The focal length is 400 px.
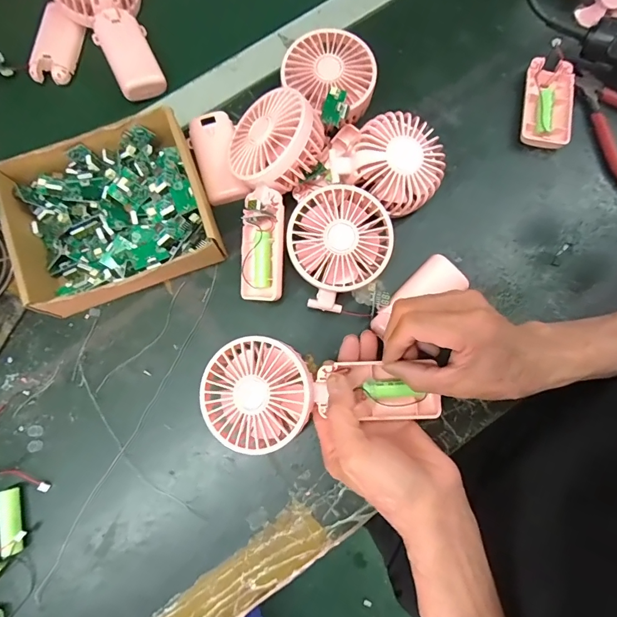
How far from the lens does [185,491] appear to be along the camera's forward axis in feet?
1.129

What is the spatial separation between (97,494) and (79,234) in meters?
0.230

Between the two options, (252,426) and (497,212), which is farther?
(497,212)

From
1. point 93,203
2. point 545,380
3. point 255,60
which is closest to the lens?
point 545,380

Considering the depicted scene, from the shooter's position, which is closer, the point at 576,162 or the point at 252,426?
the point at 252,426

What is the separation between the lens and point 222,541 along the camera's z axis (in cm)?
33.6

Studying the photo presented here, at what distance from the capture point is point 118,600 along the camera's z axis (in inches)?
12.89

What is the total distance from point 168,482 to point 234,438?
8.4cm

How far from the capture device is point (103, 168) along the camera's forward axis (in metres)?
0.374

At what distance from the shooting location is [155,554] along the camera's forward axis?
334 millimetres

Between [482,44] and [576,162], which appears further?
[482,44]

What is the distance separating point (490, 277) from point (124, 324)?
34.3cm

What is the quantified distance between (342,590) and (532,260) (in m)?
0.872

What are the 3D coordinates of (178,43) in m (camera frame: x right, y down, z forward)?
(-0.266, -0.545, 0.831)

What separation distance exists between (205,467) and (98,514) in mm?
94

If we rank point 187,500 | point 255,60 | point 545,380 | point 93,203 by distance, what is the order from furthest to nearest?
1. point 255,60
2. point 93,203
3. point 187,500
4. point 545,380

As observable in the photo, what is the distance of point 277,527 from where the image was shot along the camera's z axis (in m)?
0.337

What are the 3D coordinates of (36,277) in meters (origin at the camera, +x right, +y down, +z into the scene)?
(-0.233, -0.027, 0.347)

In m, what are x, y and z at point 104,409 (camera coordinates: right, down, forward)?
(-0.180, 0.089, 0.357)

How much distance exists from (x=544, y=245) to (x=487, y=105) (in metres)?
0.157

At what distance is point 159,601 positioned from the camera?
327 mm

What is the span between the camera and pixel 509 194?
1.292 feet

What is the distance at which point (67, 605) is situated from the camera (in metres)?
0.325
